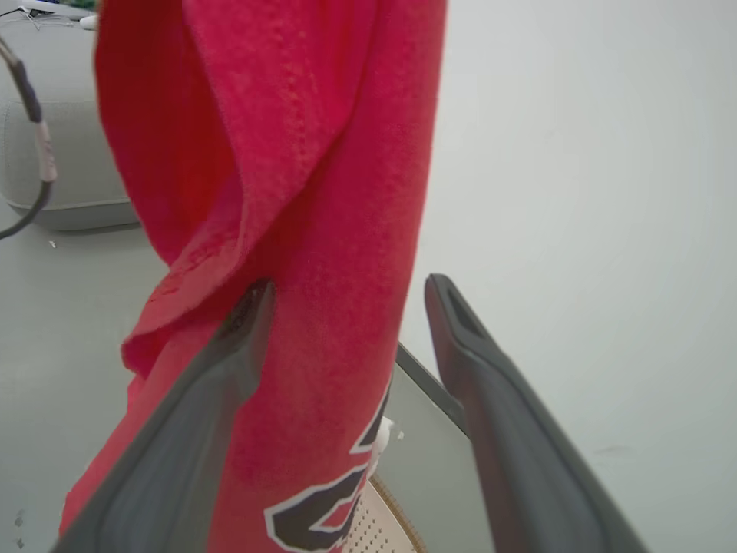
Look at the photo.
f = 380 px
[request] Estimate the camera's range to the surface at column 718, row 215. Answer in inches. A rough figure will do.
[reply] About 16 inches from the camera.
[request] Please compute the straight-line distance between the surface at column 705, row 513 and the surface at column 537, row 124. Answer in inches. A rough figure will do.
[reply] 20 inches or so.
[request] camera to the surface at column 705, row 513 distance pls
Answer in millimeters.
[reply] 441 millimeters, roughly.
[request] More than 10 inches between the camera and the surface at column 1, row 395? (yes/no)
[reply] yes
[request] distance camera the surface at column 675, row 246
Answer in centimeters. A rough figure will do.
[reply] The surface at column 675, row 246 sits about 43 centimeters away.
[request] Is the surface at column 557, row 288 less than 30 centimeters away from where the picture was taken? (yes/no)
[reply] no
